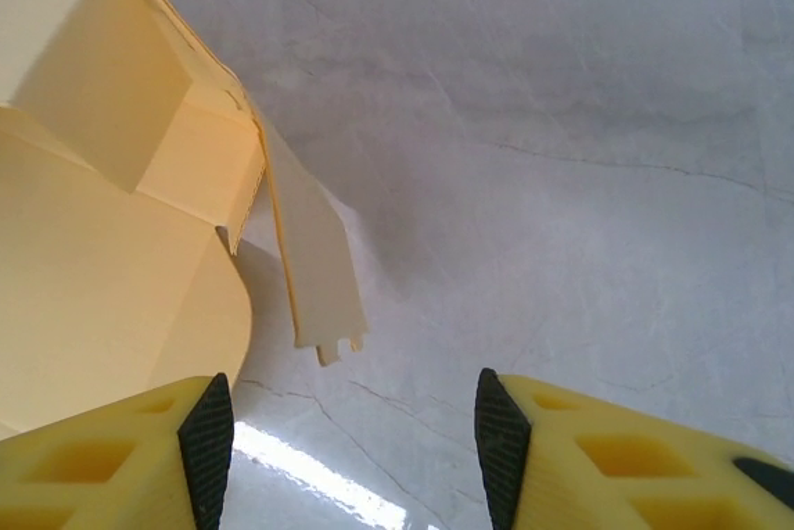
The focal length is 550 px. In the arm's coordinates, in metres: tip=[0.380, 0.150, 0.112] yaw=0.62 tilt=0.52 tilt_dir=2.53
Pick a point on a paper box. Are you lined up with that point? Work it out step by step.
Paper box: pixel (87, 149)
Where the gripper would land: (404, 307)
Gap right in the image: about -0.063 m
Gap up in the image: about 0.048 m
Image right, in the arm's axes = (cos(yaw), sin(yaw)) = (cos(0.62), sin(0.62)) = (0.814, 0.581)
Image up, in the arm's axes = (-sin(yaw), cos(yaw)) = (-0.581, 0.814)
Move = gap right * image right + gap up * image up = -0.063 * (0.814, 0.581) + 0.048 * (-0.581, 0.814) = (-0.079, 0.002) m
Target = tip + move = (0.380, 0.150) + (-0.079, 0.002) = (0.301, 0.152) m
Distance to move = sqrt((-0.079)^2 + 0.002^2) = 0.079 m
Lined up (within 0.02 m)? 0.079 >= 0.02, so no
